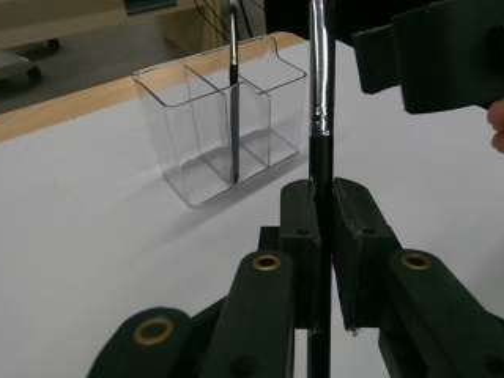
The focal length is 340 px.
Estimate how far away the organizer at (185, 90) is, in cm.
29.1
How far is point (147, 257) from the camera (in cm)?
25.8
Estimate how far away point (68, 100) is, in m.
0.44
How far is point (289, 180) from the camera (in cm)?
32.2
